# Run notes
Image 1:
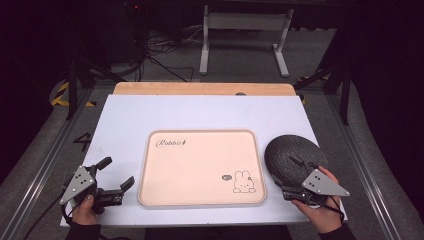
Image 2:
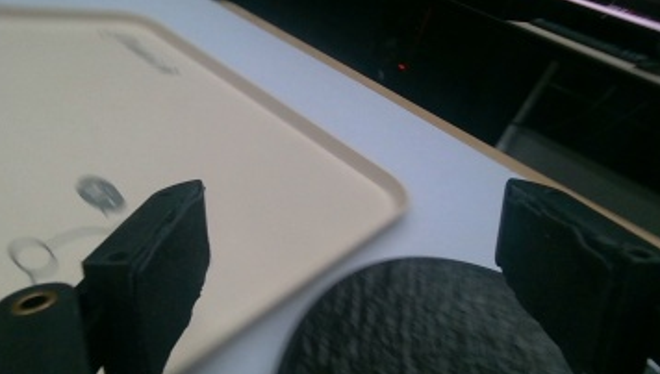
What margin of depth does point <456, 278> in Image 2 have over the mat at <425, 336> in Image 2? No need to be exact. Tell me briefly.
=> Roughly 4 centimetres.
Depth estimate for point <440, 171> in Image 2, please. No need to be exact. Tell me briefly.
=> Approximately 38 centimetres.
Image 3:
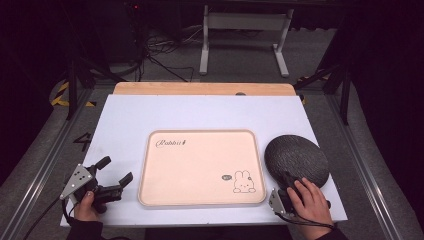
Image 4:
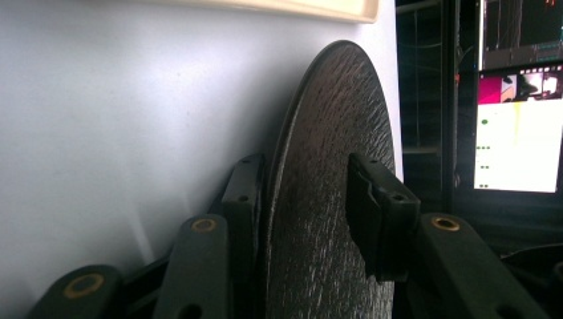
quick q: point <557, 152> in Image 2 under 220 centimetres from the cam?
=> yep
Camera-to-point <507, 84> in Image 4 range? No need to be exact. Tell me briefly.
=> The depth is 138 centimetres.
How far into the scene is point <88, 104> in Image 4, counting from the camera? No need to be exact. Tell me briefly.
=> 6 centimetres from the camera.
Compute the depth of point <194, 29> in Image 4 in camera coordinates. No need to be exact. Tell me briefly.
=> It's about 9 centimetres away.
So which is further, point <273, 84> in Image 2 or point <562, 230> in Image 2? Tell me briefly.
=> I think point <273, 84> in Image 2.
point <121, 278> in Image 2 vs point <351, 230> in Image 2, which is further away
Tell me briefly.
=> The more distant is point <351, 230> in Image 2.
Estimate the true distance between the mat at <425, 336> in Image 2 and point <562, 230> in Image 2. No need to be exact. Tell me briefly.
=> 15 centimetres
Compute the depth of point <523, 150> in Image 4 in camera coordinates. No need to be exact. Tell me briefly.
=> The camera is 145 centimetres from point <523, 150> in Image 4.
